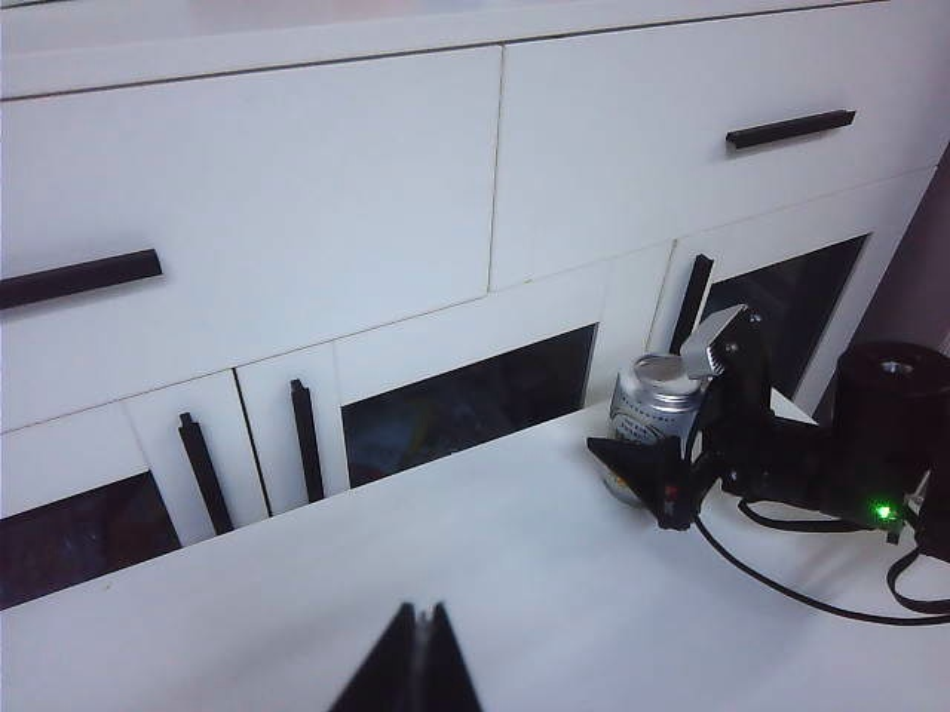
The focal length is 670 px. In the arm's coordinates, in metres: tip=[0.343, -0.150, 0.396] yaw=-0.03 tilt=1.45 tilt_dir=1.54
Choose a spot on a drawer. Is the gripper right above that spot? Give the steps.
Drawer: pixel (254, 223)
Where the gripper would land: below the picture
Error right in the picture ≈ -0.134 m
Error up in the picture ≈ 0.321 m
Picture right, in the arm's axes = (cos(yaw), sin(yaw)) = (cos(-0.03), sin(-0.03)) = (1.000, -0.030)
Picture up, in the arm's axes = (-sin(yaw), cos(yaw)) = (0.030, 1.000)
Move = error right × picture right + error up × picture up = -0.134 × (1.000, -0.030) + 0.321 × (0.030, 1.000) = (-0.124, 0.325) m
Goal = tip + move = (0.343, -0.150) + (-0.124, 0.325) = (0.219, 0.175) m
Length of the move = √((-0.124)² + 0.325²) = 0.348 m
Lined up (within 0.02 m)? 0.348 ≥ 0.02, so no
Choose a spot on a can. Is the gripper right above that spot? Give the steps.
Can: pixel (653, 420)
Where the gripper would land: below the picture
Error right in the picture ≈ 0.125 m
Error up in the picture ≈ 0.302 m
Picture right, in the arm's axes = (cos(yaw), sin(yaw)) = (cos(-0.03), sin(-0.03)) = (1.000, -0.030)
Picture up, in the arm's axes = (-sin(yaw), cos(yaw)) = (0.030, 1.000)
Move = error right × picture right + error up × picture up = 0.125 × (1.000, -0.030) + 0.302 × (0.030, 1.000) = (0.134, 0.298) m
Goal = tip + move = (0.343, -0.150) + (0.134, 0.298) = (0.477, 0.148) m
Length of the move = √(0.134² + 0.298²) = 0.327 m
Lined up (within 0.02 m)? 0.327 ≥ 0.02, so no
